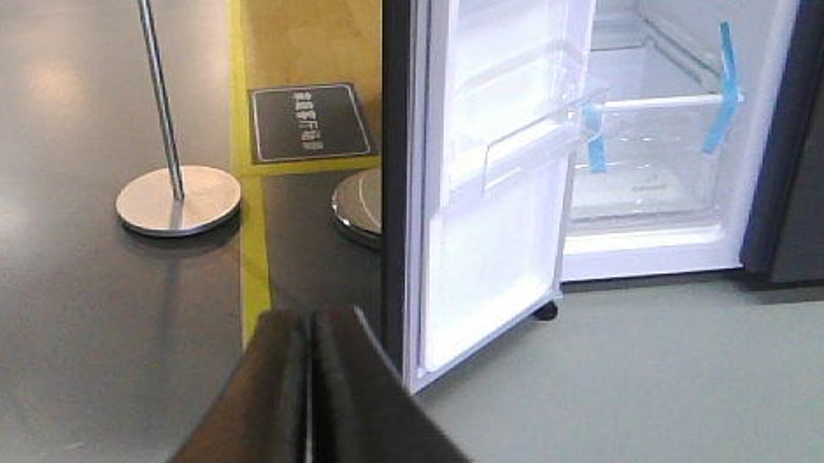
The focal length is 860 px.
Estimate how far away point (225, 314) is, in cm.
155.8
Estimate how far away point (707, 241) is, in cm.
159.1
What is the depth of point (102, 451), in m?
1.29
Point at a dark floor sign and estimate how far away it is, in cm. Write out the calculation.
Position in the image: (300, 123)
Endpoints: (252, 126), (364, 118)
Span in the image = sqrt((364 - 252)^2 + (126 - 118)^2) = 112 px
True span: about 29.0 cm
Depth = focal length * true span / span in the image = 860 * 29.0 / 112 = 222.7 cm
